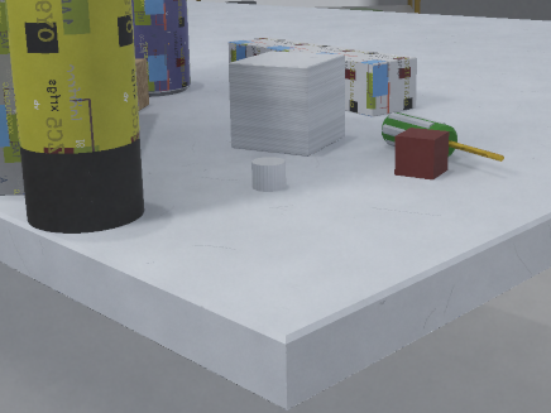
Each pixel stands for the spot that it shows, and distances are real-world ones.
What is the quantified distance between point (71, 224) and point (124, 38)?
0.304 ft

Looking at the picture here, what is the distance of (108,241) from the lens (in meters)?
0.408

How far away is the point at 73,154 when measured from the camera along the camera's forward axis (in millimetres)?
408

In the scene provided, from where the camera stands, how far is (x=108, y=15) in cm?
39.7

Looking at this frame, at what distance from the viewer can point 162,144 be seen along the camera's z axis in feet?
1.929

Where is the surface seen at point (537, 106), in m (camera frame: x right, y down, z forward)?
(0.199, -0.076, 0.678)

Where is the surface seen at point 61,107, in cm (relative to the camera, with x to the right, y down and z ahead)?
(-9.9, -4.6, 40.0)

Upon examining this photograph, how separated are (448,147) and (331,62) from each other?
0.101m

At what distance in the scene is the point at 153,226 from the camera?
427 mm

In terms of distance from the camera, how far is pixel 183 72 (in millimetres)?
764

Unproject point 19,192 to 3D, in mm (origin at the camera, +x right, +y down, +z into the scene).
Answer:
(-143, -8, 481)

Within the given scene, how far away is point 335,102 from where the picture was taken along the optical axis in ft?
1.887

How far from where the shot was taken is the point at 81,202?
0.415 meters

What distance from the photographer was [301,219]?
1.426 ft
